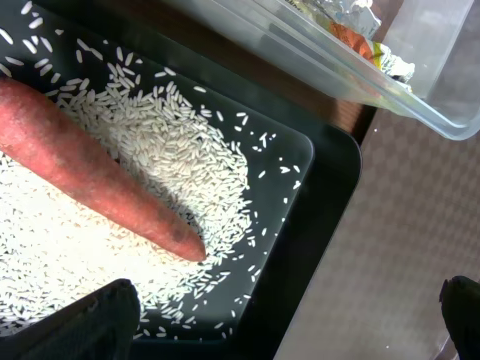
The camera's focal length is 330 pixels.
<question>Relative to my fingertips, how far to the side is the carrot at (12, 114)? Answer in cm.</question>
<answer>Left: 10.6 centimeters.</answer>
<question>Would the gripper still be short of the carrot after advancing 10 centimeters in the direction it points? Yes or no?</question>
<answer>No.</answer>
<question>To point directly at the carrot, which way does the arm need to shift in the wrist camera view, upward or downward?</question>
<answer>Up.</answer>
